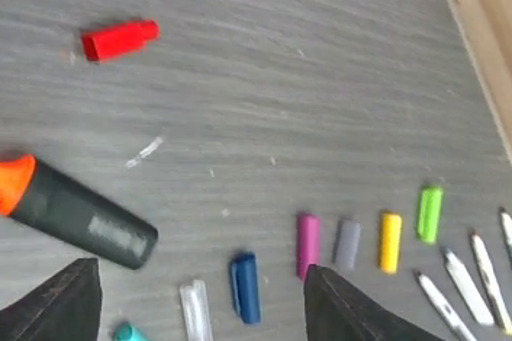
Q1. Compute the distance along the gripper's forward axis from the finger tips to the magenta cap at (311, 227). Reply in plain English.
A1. The axial distance from the jaws to the magenta cap at (311, 227) is 12.5 cm.

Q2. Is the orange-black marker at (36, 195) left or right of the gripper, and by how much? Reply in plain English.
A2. The horizontal offset in the image from the tool tip to the orange-black marker at (36, 195) is 6.8 cm left.

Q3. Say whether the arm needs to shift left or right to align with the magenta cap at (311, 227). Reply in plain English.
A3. The side of the gripper that the magenta cap at (311, 227) is on is the right.

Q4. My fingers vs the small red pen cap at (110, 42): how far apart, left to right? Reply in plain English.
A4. Seen from the wrist camera, the small red pen cap at (110, 42) is offset from the fingertips by 4.0 cm left.

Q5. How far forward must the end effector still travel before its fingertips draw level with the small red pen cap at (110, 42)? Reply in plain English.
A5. The along-axis distance from the fingertips to the small red pen cap at (110, 42) works out to 12.7 cm.

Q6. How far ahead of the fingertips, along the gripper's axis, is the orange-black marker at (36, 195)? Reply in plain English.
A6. The axial distance from the jaws to the orange-black marker at (36, 195) is 7.0 cm.

